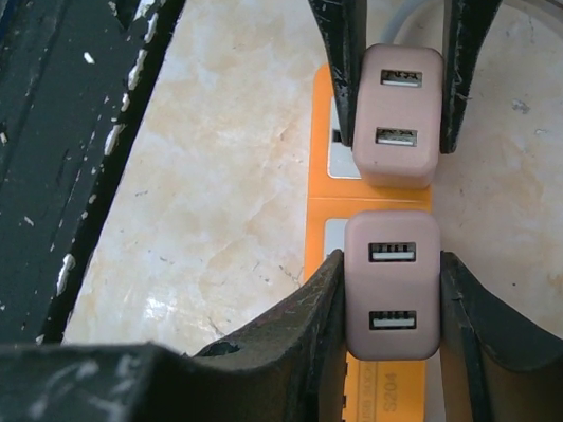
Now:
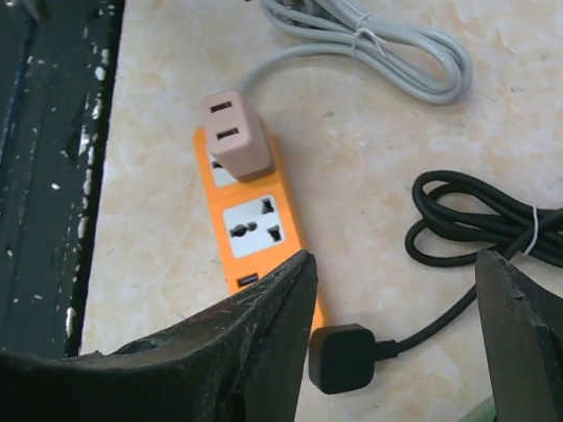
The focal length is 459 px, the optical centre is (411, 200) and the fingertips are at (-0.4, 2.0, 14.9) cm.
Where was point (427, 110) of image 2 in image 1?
out of view
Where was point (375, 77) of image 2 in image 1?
out of view
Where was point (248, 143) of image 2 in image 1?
[426, 169]
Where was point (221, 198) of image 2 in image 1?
[331, 195]
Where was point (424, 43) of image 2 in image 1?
out of view
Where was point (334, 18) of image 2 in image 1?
out of view
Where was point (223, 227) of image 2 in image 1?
[321, 243]
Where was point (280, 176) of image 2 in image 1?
[430, 202]
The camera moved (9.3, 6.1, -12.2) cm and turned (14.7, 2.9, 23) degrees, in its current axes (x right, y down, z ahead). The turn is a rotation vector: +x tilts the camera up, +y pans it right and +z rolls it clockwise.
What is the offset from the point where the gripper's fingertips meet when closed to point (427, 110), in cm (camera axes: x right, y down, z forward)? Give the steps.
Match in image 1: out of view, so can't triangulate
Depth ≈ 34.6 cm
Right of the camera = (x − centre x) × depth / focal length = (427 − 411) × 34.6 / 459 = 1.2 cm
Down from the camera = (y − centre y) × depth / focal length = (110 − 200) × 34.6 / 459 = -6.8 cm
From the fingertips = (right, down, depth) − fingertips = (1.2, -6.8, 34.6) − (-0.4, 2.0, 14.9) = (1.6, -8.8, 19.7) cm
Between the fingers? no
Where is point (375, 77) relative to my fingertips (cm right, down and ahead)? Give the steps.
Match in image 1: out of view, so can't triangulate
Depth ≈ 35.5 cm
Right of the camera = (x − centre x) × depth / focal length = (375 − 411) × 35.5 / 459 = -2.8 cm
Down from the camera = (y − centre y) × depth / focal length = (77 − 200) × 35.5 / 459 = -9.5 cm
From the fingertips = (right, down, depth) − fingertips = (-2.8, -9.5, 35.5) − (-0.4, 2.0, 14.9) = (-2.4, -11.5, 20.6) cm
Between the fingers? no
